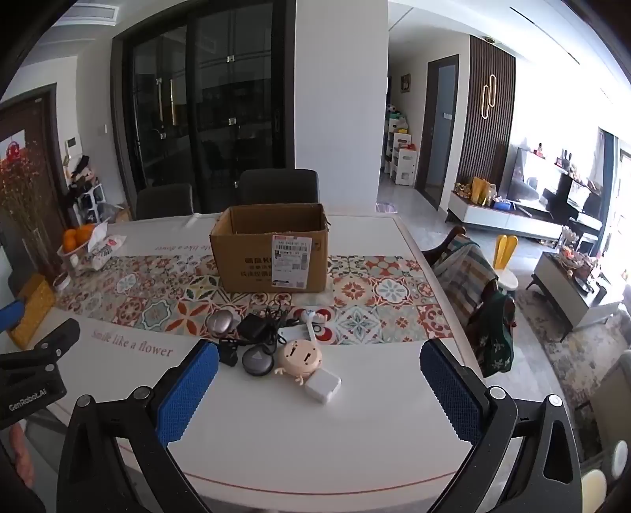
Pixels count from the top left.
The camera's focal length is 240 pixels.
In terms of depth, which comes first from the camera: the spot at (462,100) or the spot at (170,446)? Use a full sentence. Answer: The spot at (462,100) and the spot at (170,446) differ in depth, and the closer of them is the spot at (170,446).
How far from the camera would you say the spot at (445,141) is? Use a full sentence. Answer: Judging by eye, the spot at (445,141) is 2.96 m from the camera.
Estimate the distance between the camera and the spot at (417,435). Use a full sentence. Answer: The spot at (417,435) has a depth from the camera of 0.28 m.
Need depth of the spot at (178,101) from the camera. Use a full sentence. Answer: The distance from the camera to the spot at (178,101) is 1.28 m.
